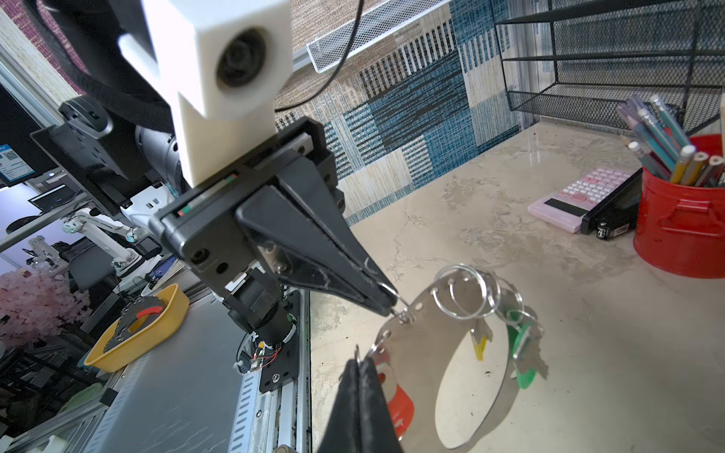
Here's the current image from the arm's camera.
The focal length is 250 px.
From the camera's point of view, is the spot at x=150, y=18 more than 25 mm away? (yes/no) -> Yes.
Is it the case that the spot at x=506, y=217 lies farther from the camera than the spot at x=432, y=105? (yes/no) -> No.
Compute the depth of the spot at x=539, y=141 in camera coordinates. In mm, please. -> 609 mm.
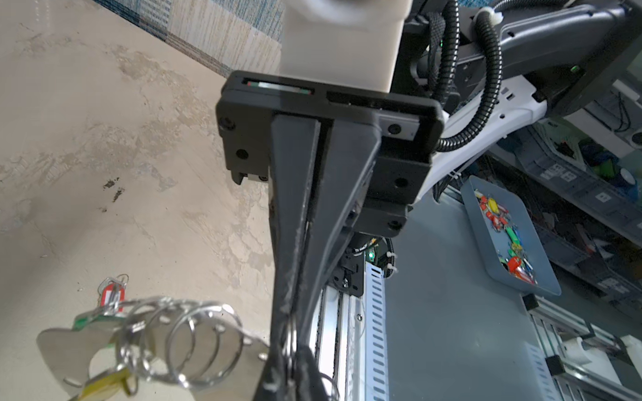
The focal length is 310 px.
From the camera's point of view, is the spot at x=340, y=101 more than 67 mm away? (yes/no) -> Yes.
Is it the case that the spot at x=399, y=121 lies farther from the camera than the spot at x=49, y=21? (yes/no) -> No.
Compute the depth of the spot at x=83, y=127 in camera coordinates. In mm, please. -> 417 mm.
